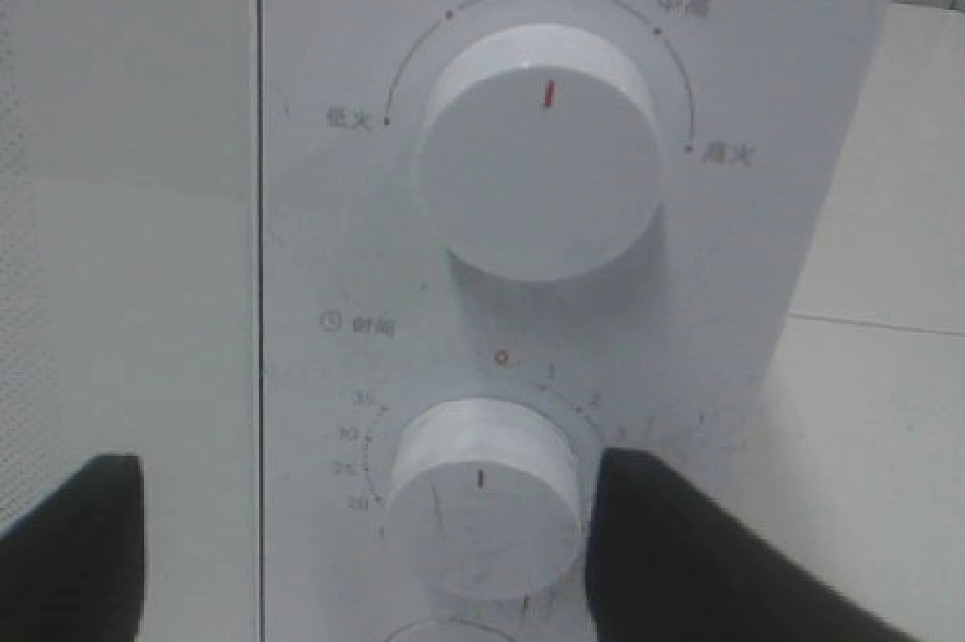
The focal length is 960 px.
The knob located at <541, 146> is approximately 3.5 cm in width.
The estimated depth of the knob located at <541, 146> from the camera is 14.3 cm.
